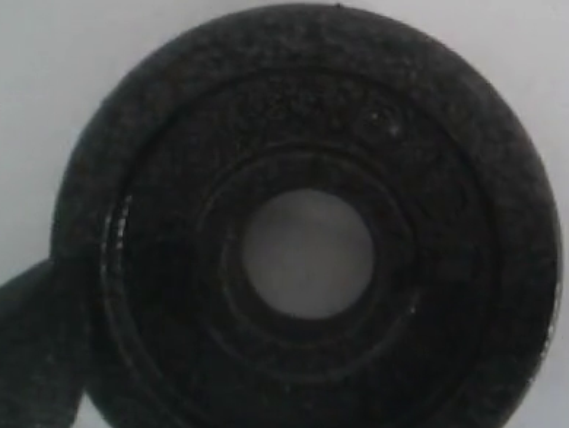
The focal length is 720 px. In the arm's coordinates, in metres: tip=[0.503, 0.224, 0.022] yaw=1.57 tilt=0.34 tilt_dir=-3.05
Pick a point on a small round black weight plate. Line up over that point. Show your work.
Small round black weight plate: pixel (404, 165)
Where the gripper would land: (370, 289)
Gap right in the picture ≈ 0.006 m
Gap up in the picture ≈ 0.023 m
Picture right, in the arm's axes = (cos(yaw), sin(yaw)) = (cos(1.57), sin(1.57)) = (0.001, 1.000)
Picture up, in the arm's axes = (-sin(yaw), cos(yaw)) = (-1.000, 0.001)
Move = gap right × picture right + gap up × picture up = 0.006 × (0.001, 1.000) + 0.023 × (-1.000, 0.001) = (-0.023, 0.006) m
New position = tip + move = (0.503, 0.224) + (-0.023, 0.006) = (0.480, 0.230) m
Length of the move = √((-0.023)² + 0.006²) = 0.024 m
Lined up before the move (within 0.02 m)? 0.024 ≥ 0.02, so no
